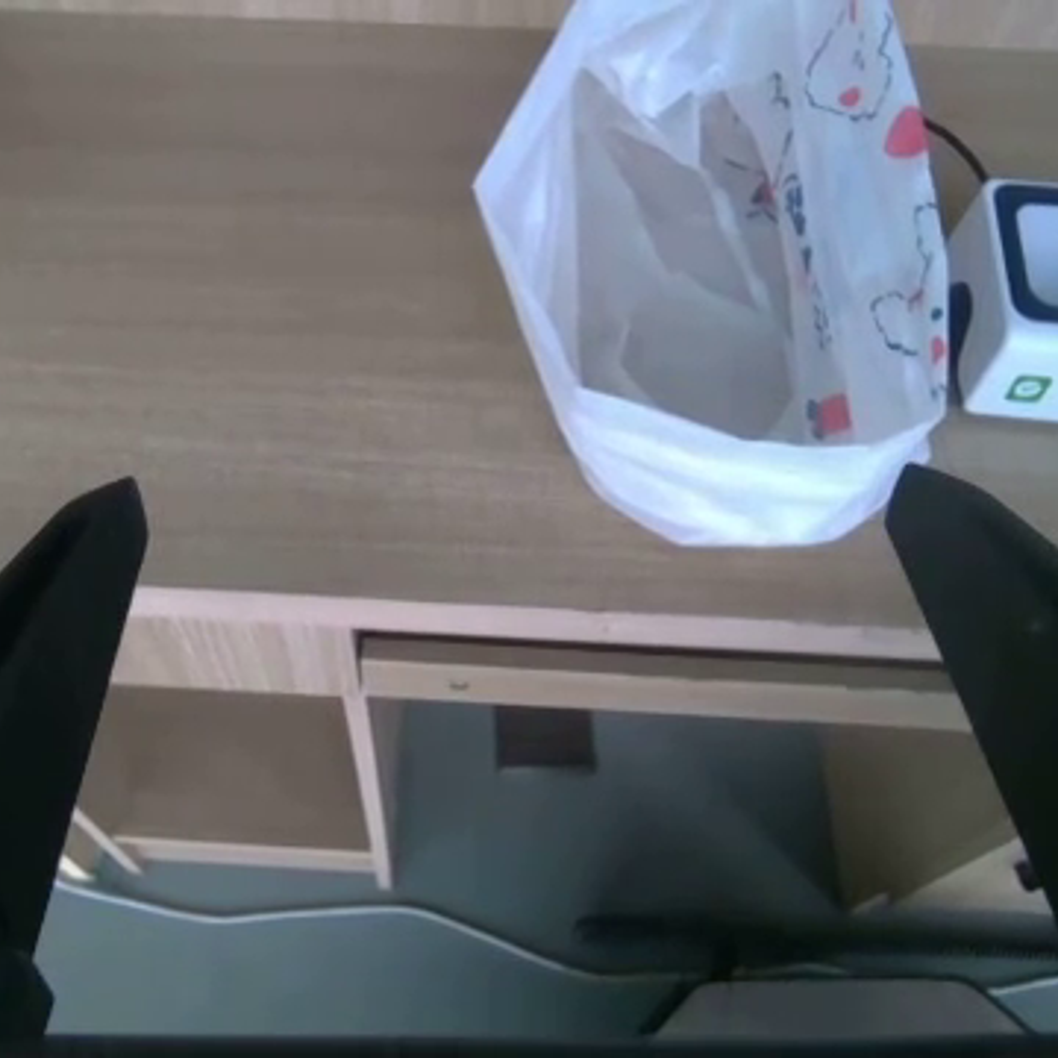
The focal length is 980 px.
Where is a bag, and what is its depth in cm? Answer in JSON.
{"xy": [718, 295], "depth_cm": 52.2}
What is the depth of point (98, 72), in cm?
64.4
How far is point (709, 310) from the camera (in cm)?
51.6
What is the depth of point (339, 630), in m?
0.491
